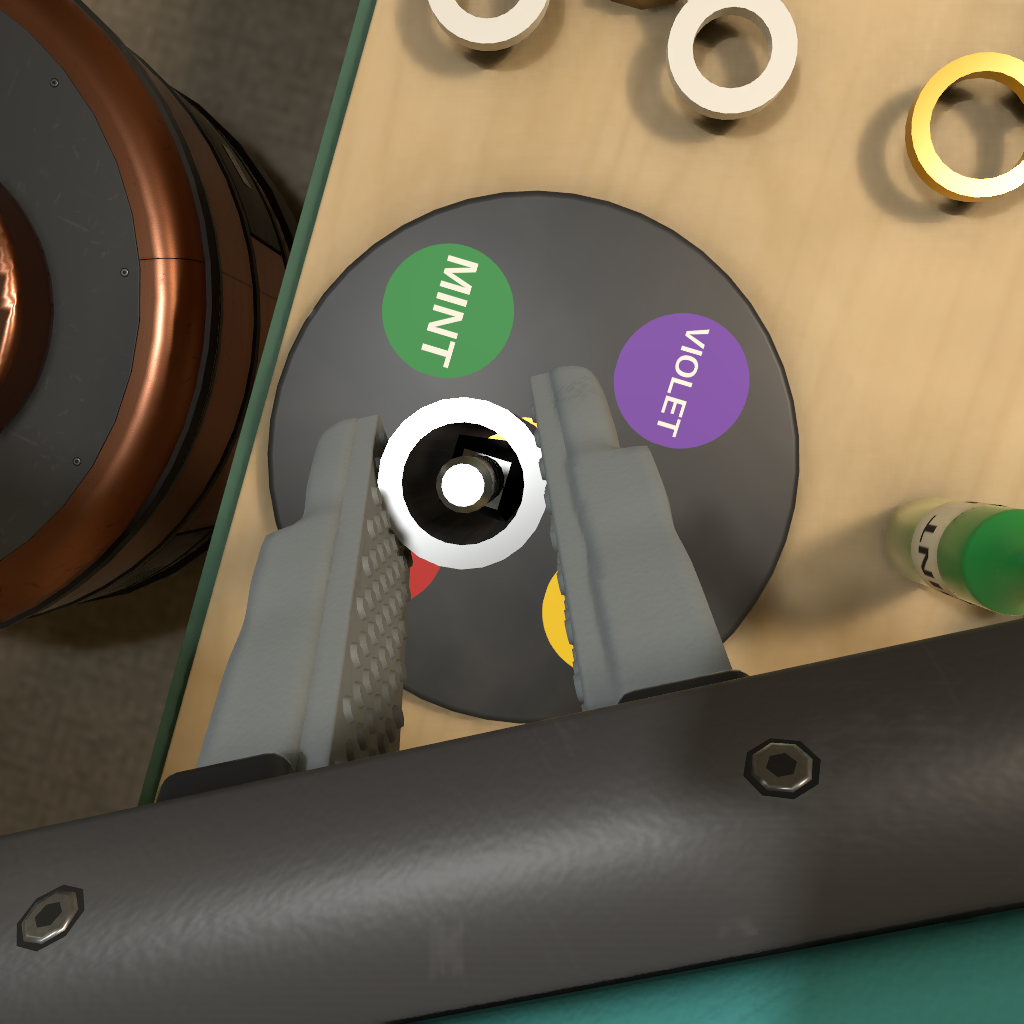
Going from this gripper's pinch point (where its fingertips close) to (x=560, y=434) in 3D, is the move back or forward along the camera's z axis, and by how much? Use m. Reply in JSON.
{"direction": "back", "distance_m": 0.025}

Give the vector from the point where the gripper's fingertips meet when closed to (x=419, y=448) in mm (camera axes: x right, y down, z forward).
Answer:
(-7, 1, -13)

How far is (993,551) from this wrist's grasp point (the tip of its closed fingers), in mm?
186

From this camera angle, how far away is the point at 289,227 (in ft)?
3.23

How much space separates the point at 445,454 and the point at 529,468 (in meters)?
0.04

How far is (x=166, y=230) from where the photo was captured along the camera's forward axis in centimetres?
70.1

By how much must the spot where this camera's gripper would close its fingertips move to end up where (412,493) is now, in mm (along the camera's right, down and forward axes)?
(-8, 8, -11)

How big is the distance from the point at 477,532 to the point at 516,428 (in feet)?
0.09

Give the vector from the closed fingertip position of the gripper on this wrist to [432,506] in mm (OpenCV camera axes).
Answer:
(-6, 10, 2)

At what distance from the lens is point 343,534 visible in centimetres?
11.9

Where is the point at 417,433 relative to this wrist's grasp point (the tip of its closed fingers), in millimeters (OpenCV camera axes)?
(-7, 0, -19)

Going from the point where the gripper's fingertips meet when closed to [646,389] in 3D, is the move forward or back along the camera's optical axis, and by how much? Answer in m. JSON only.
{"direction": "forward", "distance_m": 0.177}

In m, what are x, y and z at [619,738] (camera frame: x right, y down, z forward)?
(0.007, 0.016, 0.064)

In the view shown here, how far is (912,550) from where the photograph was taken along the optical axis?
1.019 ft

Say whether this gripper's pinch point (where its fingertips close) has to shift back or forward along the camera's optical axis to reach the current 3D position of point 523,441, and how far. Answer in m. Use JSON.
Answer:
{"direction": "back", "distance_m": 0.020}

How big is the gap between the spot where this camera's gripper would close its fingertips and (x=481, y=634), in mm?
196

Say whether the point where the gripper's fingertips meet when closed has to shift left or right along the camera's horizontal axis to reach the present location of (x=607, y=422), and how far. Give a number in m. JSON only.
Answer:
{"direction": "right", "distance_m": 0.021}

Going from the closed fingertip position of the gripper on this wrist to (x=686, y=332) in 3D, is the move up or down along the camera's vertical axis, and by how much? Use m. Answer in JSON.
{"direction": "up", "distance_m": 0.053}

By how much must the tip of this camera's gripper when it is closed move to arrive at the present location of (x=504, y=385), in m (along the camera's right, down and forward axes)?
(0.004, -0.035, 0.180)

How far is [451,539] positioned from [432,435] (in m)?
0.02
